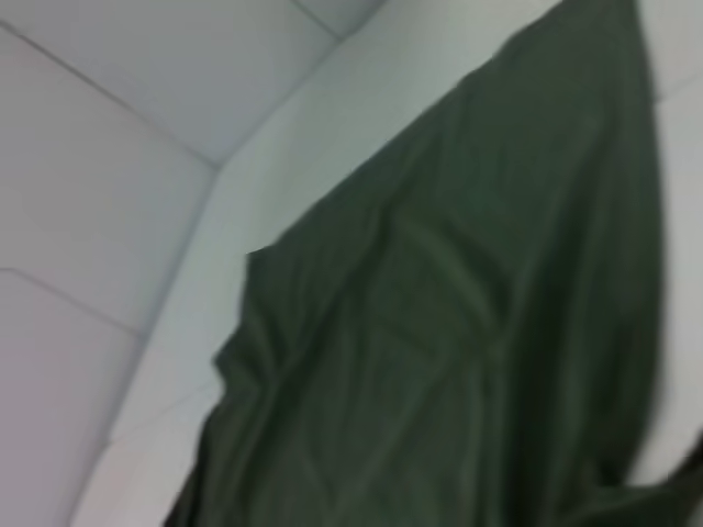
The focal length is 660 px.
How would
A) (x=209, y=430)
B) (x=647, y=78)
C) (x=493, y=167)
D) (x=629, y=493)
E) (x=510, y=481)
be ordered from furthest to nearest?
1. (x=209, y=430)
2. (x=493, y=167)
3. (x=647, y=78)
4. (x=510, y=481)
5. (x=629, y=493)

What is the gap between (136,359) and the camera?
1.076 metres

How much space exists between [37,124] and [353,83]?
21.69 inches

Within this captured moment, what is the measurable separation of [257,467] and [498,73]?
38.5 cm

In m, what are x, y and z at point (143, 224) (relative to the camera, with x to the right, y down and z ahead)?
(-0.376, -0.075, 1.175)

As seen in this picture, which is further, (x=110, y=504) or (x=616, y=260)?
(x=110, y=504)

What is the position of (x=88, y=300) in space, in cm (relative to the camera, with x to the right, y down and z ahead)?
(-42.6, 5.2, 106.2)

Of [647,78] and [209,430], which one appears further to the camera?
[209,430]

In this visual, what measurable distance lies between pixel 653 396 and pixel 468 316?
14.7 cm

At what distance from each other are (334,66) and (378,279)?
1.971 ft

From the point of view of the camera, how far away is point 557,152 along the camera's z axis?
0.444 meters

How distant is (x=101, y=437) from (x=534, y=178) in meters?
0.800

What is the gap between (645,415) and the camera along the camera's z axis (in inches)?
11.26

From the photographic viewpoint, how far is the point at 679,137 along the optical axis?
0.362 m

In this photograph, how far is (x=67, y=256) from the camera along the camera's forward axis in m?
1.065

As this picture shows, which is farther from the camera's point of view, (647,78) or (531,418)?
(647,78)

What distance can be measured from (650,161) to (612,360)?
0.123m

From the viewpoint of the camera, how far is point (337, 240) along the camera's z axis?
2.150 feet

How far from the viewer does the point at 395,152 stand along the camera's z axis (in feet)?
2.166

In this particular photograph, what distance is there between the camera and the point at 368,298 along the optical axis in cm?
54.3

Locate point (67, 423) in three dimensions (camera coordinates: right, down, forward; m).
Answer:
(-0.420, 0.226, 0.973)

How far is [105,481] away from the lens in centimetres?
86.6

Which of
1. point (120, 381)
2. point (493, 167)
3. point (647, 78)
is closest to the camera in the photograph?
point (647, 78)
